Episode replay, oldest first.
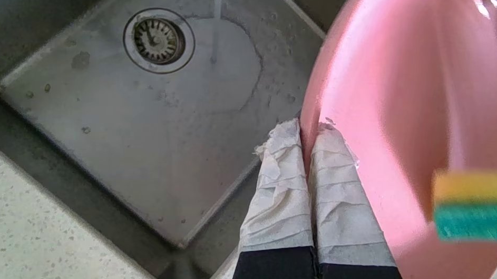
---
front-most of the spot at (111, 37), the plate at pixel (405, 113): plate at pixel (405, 113)
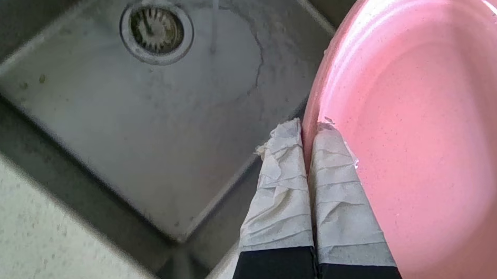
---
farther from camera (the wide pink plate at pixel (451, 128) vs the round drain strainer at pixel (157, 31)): round drain strainer
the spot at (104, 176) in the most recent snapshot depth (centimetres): 53.9
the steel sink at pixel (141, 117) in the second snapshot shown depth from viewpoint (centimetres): 56.5
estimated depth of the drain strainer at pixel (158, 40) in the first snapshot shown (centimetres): 61.2
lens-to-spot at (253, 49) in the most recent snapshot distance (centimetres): 61.9
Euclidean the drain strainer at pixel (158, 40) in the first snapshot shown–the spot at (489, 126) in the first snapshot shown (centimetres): 52.7
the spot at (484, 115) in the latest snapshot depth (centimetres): 18.3
